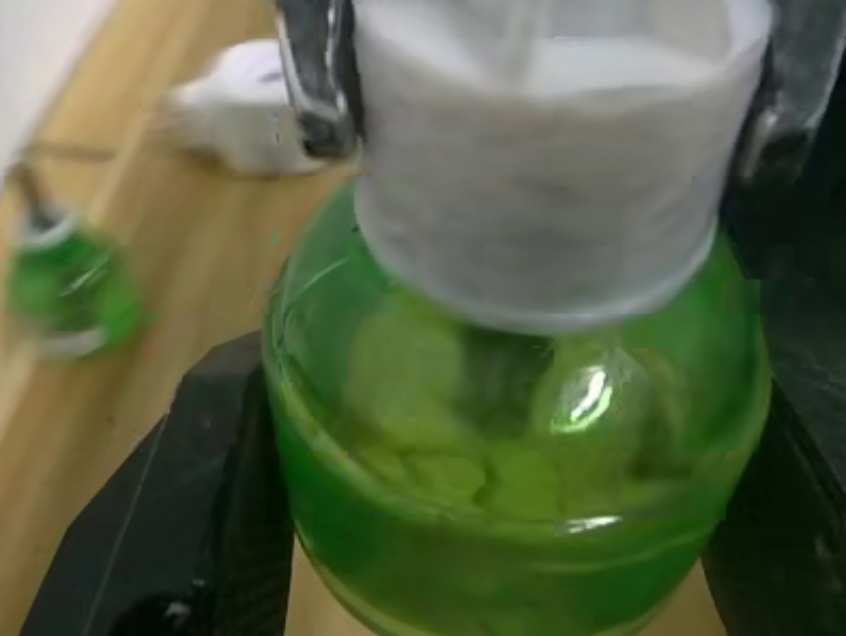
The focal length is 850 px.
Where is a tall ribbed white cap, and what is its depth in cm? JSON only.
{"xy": [557, 172], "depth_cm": 5.1}
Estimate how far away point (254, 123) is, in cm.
34.8
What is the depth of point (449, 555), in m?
0.064
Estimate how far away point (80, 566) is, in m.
0.061
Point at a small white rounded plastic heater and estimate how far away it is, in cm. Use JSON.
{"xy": [239, 110], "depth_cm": 34.4}
